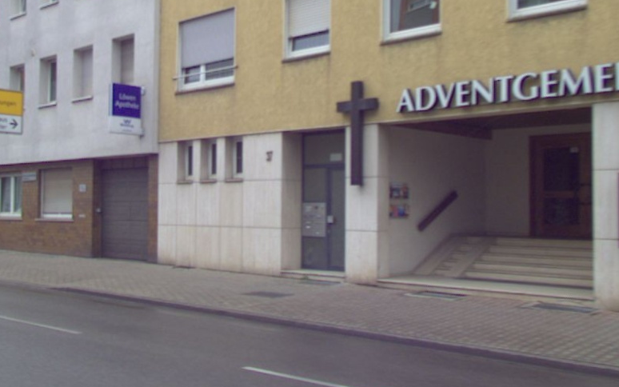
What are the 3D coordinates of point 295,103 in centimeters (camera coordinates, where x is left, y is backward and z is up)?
(33, -1672, 182)

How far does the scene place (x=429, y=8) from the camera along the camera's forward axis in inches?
682

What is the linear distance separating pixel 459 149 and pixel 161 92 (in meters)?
7.19

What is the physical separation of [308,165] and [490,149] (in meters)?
4.38

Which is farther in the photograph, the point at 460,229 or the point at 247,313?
the point at 460,229

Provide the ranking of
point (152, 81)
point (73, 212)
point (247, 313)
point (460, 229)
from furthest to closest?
1. point (73, 212)
2. point (152, 81)
3. point (460, 229)
4. point (247, 313)

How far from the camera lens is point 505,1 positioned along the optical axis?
13774mm

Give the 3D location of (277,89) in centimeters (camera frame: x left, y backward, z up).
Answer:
(71, -1707, 215)

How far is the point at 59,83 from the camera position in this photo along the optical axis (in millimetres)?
22439

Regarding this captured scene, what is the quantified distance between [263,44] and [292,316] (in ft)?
23.6

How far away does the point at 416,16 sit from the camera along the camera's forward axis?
55.5 ft

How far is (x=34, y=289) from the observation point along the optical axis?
1588 cm

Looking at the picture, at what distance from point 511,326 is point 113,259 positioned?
12.9 m

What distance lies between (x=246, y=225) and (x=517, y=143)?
6.27 m

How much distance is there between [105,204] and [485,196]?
33.0 ft

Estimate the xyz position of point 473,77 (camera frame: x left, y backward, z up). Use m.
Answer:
(-2.74, -14.12, 1.92)

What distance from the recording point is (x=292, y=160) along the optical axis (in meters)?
17.2

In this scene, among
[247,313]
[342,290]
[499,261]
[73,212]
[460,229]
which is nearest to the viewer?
[247,313]

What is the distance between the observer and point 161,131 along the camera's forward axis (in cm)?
1955

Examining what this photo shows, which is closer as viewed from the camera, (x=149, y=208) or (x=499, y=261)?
(x=499, y=261)

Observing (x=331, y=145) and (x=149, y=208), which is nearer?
(x=331, y=145)

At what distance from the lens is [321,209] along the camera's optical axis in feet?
56.2

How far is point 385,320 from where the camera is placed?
471 inches
